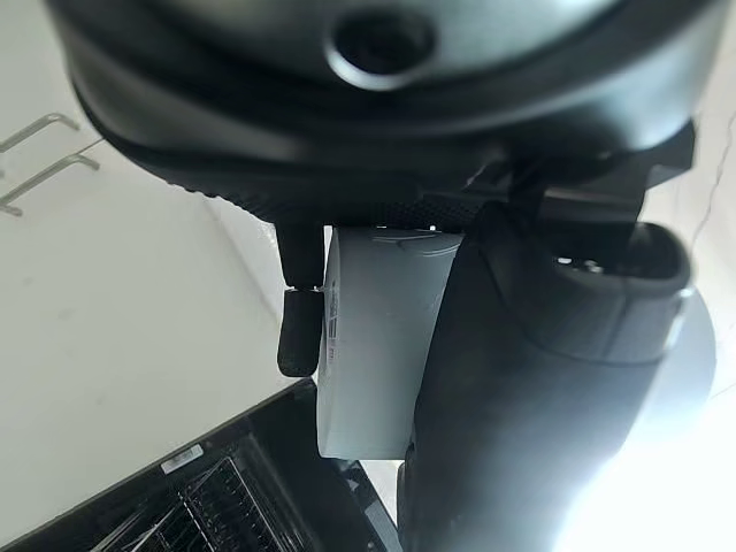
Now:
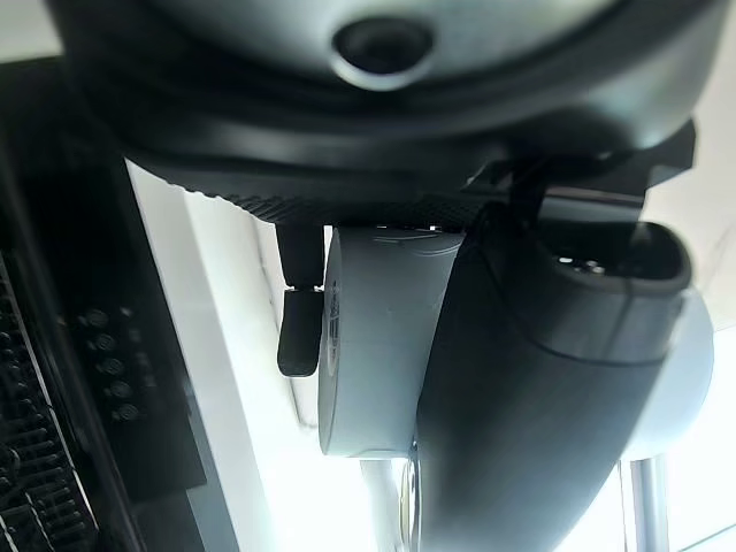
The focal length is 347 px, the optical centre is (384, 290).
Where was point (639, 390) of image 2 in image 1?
on the gripper
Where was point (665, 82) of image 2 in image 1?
on the gripper
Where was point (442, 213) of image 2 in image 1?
on the gripper
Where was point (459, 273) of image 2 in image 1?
on the gripper
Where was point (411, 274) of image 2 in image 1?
moved
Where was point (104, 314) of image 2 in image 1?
[367, 530]
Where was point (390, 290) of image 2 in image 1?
moved
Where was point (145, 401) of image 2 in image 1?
out of view
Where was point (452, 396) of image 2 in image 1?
on the gripper
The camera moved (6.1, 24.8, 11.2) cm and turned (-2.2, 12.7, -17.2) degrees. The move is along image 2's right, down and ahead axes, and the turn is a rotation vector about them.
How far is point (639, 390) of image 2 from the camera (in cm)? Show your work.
In image 1: it moves with the camera, so can't triangulate
Estimated depth: about 5.4 cm
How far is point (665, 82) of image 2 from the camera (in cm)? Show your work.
In image 1: it moves with the camera, so can't triangulate
Estimated depth: about 4.3 cm
